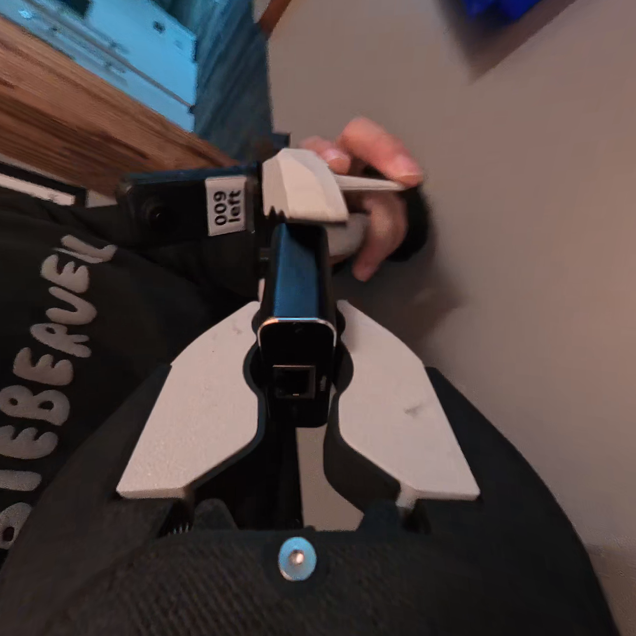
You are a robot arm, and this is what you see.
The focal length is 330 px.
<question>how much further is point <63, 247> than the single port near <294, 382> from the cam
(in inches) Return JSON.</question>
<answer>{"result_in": 10.6}</answer>
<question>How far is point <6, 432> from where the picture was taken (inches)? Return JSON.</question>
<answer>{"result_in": 10.6}</answer>
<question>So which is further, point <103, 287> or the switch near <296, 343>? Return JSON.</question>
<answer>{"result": "point <103, 287>"}</answer>
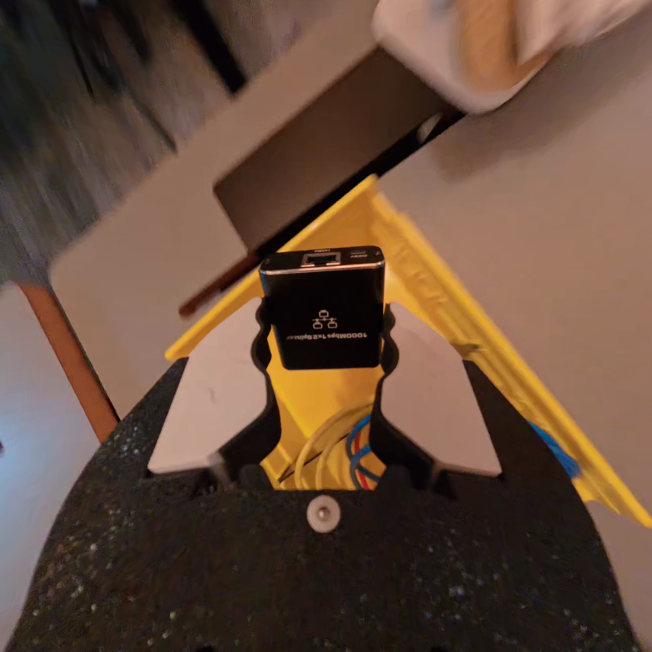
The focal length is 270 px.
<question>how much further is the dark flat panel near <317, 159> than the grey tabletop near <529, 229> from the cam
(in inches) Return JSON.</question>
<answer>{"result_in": 1.6}</answer>
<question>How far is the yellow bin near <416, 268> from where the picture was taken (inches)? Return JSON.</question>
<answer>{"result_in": 8.3}</answer>
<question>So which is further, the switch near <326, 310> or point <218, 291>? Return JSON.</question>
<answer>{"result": "point <218, 291>"}</answer>
